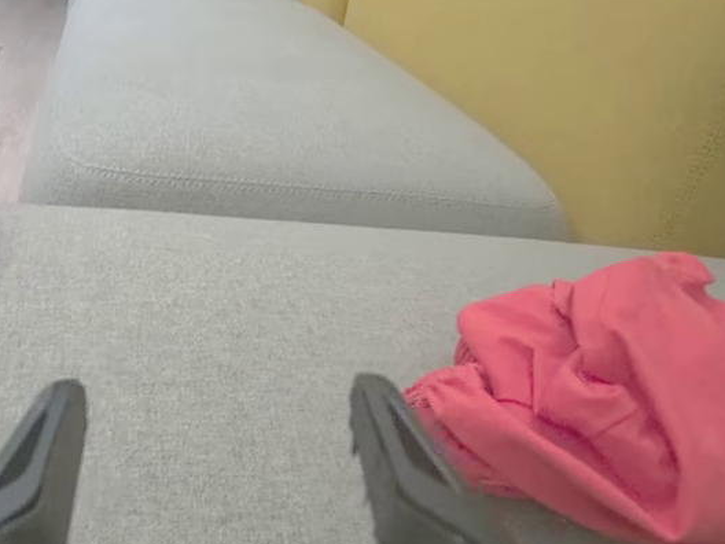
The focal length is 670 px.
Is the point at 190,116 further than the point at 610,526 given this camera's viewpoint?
Yes

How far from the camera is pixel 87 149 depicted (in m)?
0.596

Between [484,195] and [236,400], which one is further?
[484,195]

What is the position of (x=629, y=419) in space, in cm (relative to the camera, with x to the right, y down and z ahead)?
(8.2, 4.7, 22.7)

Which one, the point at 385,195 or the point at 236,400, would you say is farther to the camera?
the point at 385,195

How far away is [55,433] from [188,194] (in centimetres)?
53.7

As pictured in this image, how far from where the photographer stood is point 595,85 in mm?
823

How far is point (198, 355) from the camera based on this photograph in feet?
0.952

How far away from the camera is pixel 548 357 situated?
250 millimetres

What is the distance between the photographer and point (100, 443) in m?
0.231

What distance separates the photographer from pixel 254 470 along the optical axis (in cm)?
24.1

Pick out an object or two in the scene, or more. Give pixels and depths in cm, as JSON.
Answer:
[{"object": "garment", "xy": [680, 434], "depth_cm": 22.2}, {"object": "yellow backrest", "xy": [680, 21], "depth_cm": 73.1}]

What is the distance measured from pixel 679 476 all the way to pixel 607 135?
0.634 meters

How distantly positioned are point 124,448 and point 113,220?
220 mm

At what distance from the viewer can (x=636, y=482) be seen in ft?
0.734

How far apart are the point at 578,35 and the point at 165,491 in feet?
2.594

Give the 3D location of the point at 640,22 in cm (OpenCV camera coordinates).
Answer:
(27.6, -25.2, 77.7)

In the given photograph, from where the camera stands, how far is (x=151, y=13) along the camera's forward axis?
3.583 ft
